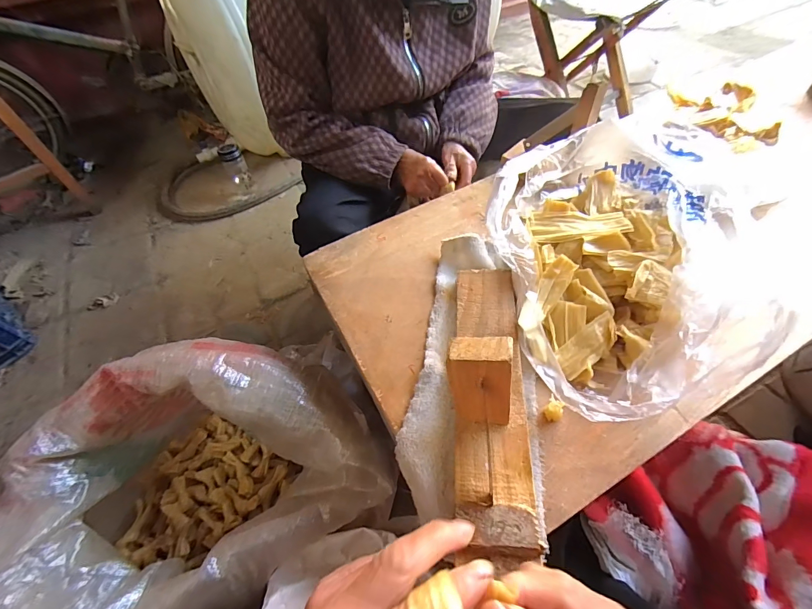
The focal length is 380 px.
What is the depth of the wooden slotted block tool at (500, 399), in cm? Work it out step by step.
Opposite edges: (472, 270), (508, 565)
Actual size across the view: about 23.7 cm
Size in the image = sqrt((508 - 472)^2 + (565 - 270)^2) = 297 px
Distance = focal length * actual size / size in the image = 380 * 23.7 / 297 = 30.3 cm
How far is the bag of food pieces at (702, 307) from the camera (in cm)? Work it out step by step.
Opposite edges: (491, 243), (788, 243)
Actual size across the view: about 27.8 cm
Size in the image = 788 - 491 = 297 px
Distance = focal length * actual size / size in the image = 380 * 27.8 / 297 = 35.6 cm
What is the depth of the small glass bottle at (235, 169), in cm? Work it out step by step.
Opposite edges: (225, 143), (247, 190)
Actual size across the view: about 17.5 cm
Size in the image = sqrt((247 - 225)^2 + (190 - 143)^2) = 52 px
Distance = focal length * actual size / size in the image = 380 * 17.5 / 52 = 127.9 cm
